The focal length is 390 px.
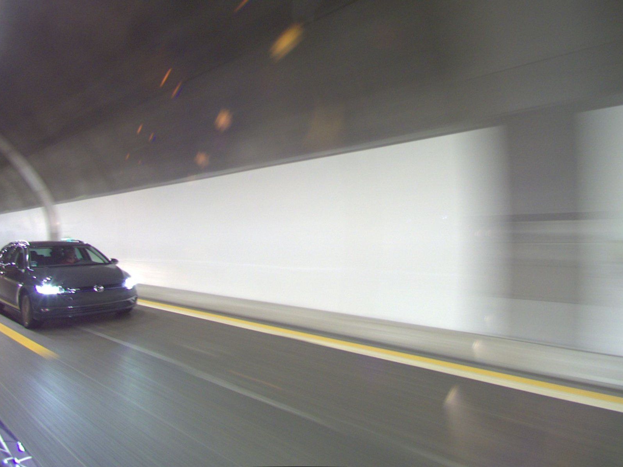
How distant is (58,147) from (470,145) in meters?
14.5

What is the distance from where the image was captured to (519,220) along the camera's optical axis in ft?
18.8

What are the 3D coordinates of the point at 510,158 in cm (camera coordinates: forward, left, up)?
(569, -286, 106)

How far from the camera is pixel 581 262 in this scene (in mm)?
5230

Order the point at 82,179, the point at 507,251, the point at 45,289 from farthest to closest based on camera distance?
the point at 82,179 → the point at 45,289 → the point at 507,251

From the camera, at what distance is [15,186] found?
1942 centimetres

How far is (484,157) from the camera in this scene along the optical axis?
5879 mm

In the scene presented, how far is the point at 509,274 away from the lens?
5756 mm

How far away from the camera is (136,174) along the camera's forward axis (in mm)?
12164

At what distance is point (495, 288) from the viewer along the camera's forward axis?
5.84 metres

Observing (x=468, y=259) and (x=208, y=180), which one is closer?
(x=468, y=259)

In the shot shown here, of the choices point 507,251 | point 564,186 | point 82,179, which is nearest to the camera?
point 564,186

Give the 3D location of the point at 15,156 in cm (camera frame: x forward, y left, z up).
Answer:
(1671, 1303, 331)

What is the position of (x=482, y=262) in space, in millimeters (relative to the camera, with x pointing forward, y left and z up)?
(6005, -2601, -432)

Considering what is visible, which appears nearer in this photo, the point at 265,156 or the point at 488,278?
the point at 488,278

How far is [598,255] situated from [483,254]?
4.62 feet

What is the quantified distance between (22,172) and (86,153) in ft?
23.2

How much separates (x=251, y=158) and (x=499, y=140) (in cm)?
520

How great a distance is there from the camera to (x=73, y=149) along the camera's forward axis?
1362 centimetres

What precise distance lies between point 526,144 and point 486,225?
1.24 meters

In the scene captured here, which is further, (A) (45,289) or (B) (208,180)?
(B) (208,180)

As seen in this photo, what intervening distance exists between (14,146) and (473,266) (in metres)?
18.6

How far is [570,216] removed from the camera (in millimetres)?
5349
